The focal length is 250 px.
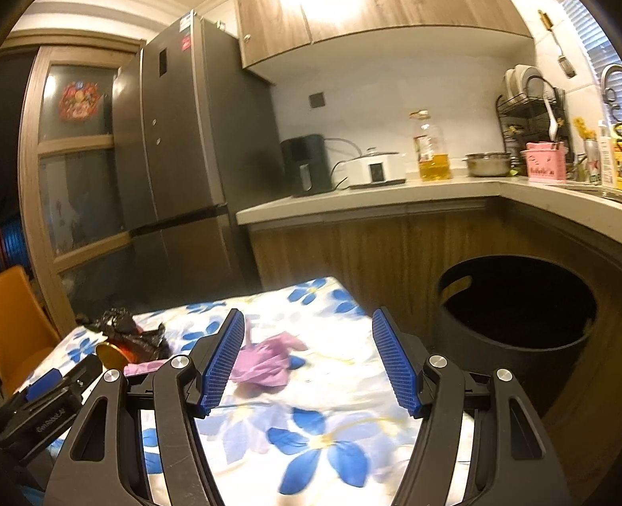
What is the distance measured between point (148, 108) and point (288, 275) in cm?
99.6

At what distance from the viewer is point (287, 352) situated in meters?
0.273

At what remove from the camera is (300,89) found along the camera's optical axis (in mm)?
1229

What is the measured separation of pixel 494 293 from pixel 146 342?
20.86 inches

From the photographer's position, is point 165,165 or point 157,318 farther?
point 165,165

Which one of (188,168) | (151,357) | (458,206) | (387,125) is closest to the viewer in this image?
(151,357)

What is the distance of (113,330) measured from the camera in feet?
0.818

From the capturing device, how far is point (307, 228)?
892 millimetres

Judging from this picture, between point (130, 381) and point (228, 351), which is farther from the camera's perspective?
point (228, 351)

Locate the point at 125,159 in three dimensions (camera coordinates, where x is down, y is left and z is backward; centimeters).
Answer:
(-47.8, 94.1, -92.5)

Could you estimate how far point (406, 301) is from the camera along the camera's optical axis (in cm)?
85.8

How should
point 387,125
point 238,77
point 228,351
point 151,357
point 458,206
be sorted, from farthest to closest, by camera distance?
point 387,125 → point 238,77 → point 458,206 → point 151,357 → point 228,351

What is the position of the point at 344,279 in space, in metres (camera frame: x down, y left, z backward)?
(0.100, -0.123, -0.909)

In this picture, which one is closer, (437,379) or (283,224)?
(437,379)

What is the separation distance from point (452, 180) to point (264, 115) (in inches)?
39.69

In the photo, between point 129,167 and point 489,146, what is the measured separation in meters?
1.904

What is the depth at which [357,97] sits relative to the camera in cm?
115.3

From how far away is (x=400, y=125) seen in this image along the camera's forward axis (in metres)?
1.135

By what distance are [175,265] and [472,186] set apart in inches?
47.80

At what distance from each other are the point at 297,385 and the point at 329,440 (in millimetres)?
84

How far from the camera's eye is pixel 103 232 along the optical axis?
0.999 m

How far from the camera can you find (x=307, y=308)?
1.463ft

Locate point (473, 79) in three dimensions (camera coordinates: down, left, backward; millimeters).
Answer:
(-970, -915, -887)
